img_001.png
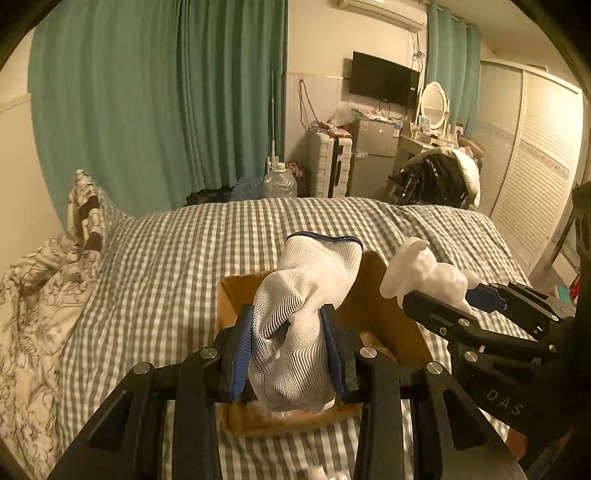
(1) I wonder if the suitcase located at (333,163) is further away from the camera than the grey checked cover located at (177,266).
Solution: yes
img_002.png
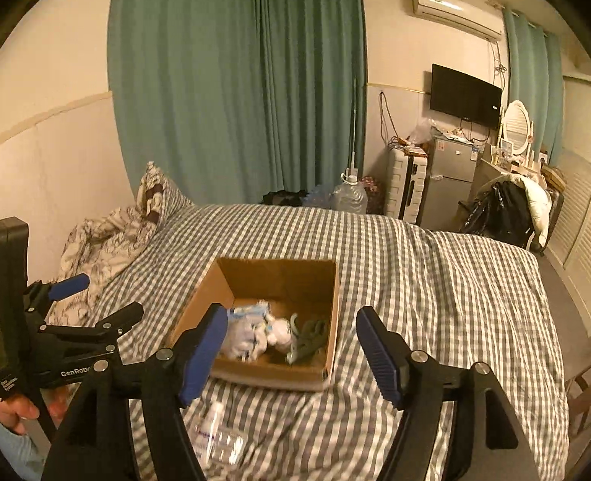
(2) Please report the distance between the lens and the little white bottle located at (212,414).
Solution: 27.4 cm
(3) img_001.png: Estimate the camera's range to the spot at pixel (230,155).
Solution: 197.2 cm
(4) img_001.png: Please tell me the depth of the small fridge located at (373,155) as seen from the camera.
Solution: 167.8 cm
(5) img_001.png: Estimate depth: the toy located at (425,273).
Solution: 12.7 cm
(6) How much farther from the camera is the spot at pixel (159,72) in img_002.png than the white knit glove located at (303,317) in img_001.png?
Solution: 66.7 cm
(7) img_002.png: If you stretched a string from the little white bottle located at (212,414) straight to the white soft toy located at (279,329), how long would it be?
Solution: 17.9 cm
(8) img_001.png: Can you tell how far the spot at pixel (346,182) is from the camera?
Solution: 178.8 cm
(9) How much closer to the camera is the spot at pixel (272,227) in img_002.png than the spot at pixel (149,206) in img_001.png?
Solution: 53.7 cm
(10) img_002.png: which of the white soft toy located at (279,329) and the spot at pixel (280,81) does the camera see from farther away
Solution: the spot at pixel (280,81)
